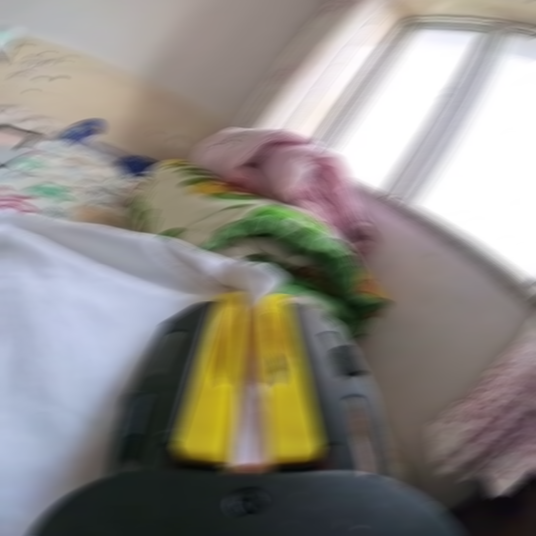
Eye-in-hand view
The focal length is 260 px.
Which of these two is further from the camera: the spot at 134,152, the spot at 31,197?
the spot at 134,152

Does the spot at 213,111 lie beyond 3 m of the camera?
no

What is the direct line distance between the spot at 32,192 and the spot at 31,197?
0.06 m

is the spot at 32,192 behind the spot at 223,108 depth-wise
no

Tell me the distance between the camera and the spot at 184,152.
2.38 m

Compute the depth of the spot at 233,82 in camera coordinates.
2.20 m

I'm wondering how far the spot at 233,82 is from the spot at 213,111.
0.35 m

